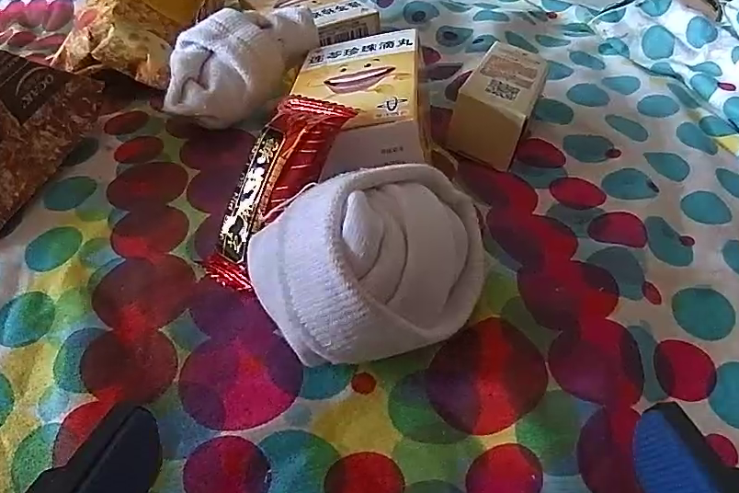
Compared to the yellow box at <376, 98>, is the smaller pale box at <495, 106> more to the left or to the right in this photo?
right
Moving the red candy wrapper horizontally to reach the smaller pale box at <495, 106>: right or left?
right
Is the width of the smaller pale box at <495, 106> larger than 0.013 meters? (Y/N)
Y
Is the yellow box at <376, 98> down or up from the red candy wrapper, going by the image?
up
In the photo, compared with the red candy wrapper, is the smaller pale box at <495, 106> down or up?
up
